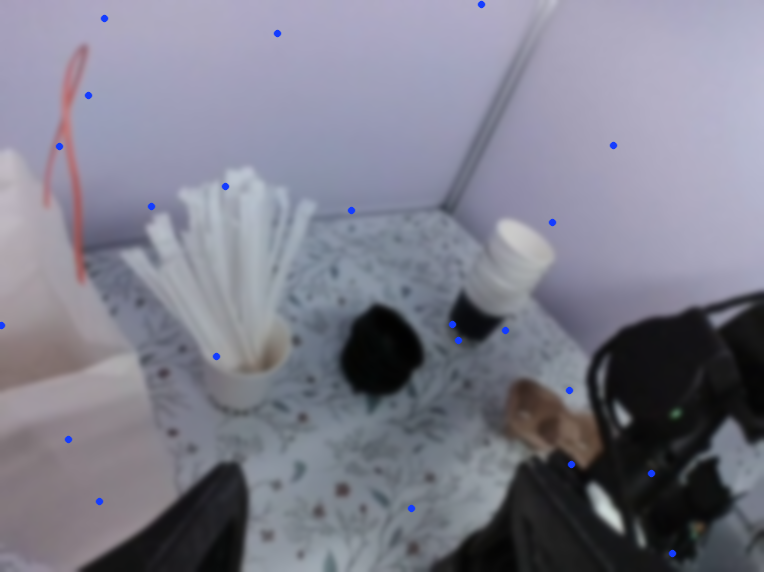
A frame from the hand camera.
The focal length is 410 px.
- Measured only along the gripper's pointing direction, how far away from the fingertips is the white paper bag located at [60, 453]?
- 22 millimeters
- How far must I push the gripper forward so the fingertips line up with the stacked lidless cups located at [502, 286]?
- 385 millimeters
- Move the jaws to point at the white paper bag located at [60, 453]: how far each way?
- Left 142 millimeters, down 39 millimeters
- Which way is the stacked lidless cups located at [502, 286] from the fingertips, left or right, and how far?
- Right 154 millimeters
